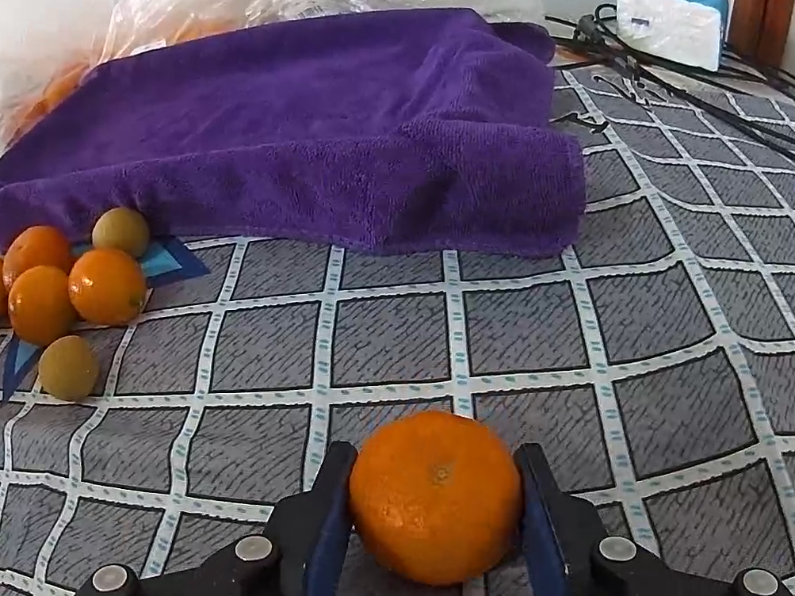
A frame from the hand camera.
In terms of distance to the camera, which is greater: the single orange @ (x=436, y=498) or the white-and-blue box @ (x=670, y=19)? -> The white-and-blue box.
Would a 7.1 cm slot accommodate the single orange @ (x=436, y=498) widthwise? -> Yes.
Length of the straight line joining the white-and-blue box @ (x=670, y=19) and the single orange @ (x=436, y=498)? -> 39 cm.
